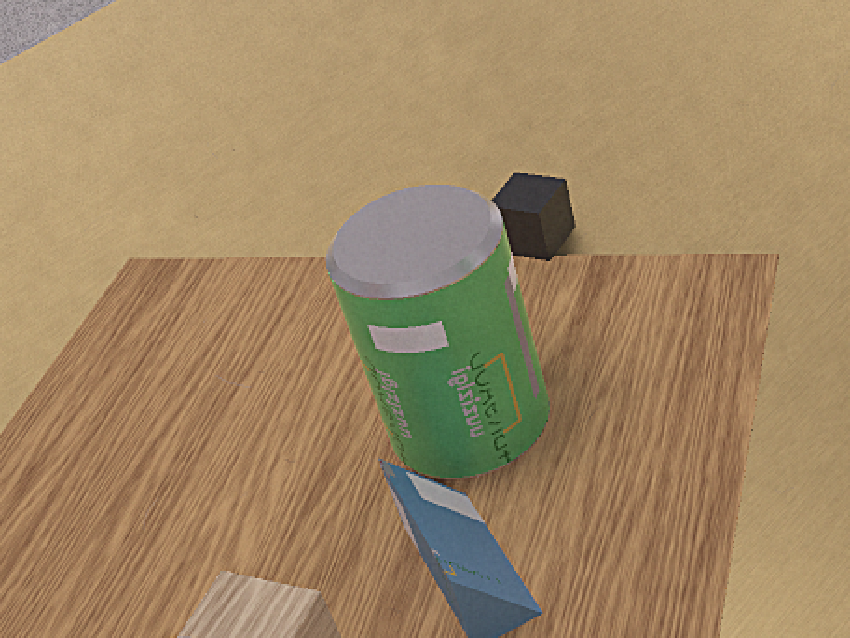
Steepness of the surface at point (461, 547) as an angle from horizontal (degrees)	54 deg
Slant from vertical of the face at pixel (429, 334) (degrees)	0 deg
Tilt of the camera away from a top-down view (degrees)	53 deg
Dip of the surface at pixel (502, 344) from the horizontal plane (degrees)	90 deg
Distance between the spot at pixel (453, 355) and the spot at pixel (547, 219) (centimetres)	16 cm
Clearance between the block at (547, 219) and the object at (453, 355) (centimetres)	8 cm
